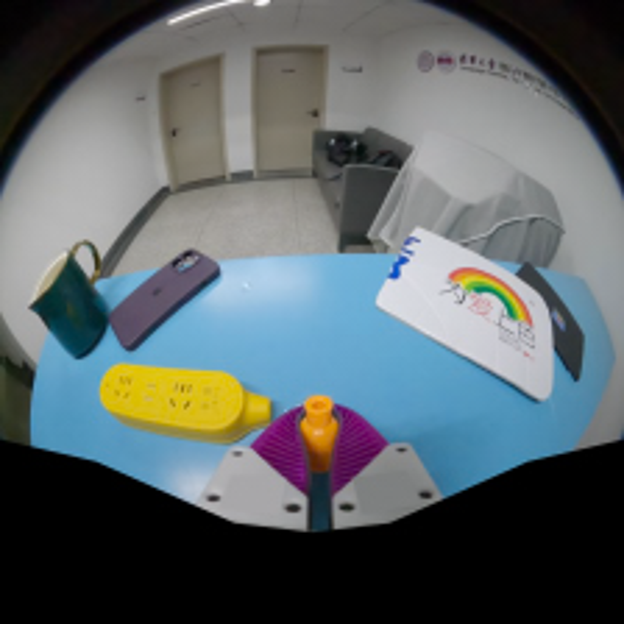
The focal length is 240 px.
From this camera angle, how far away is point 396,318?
0.879ft

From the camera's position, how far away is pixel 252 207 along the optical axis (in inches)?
88.06

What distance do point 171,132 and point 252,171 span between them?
4.564 feet

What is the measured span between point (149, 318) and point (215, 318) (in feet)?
0.28

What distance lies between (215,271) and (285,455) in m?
0.25

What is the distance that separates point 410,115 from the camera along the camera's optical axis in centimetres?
165.5

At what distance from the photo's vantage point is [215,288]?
28.8 centimetres

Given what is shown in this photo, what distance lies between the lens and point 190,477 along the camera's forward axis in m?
0.15

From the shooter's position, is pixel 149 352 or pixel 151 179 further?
pixel 151 179

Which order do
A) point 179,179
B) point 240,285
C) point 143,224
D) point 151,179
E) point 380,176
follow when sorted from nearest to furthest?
1. point 240,285
2. point 380,176
3. point 143,224
4. point 151,179
5. point 179,179

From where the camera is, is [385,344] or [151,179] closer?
[385,344]

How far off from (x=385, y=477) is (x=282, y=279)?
0.847 ft

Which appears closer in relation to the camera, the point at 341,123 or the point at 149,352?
the point at 149,352

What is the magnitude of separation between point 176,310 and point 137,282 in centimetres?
10.9

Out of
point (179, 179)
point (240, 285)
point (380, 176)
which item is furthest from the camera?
point (179, 179)

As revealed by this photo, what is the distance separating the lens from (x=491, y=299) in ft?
0.92

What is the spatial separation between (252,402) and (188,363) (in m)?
0.09

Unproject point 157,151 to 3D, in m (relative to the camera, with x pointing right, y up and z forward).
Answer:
(-2.088, 2.146, 2.194)

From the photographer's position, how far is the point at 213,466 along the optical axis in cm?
15.8

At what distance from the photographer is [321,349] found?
23.8 cm

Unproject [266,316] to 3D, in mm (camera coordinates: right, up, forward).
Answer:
(-51, -5, 263)

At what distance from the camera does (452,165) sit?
610 mm

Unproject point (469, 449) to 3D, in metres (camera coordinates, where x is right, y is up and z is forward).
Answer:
(0.150, -0.133, 0.166)
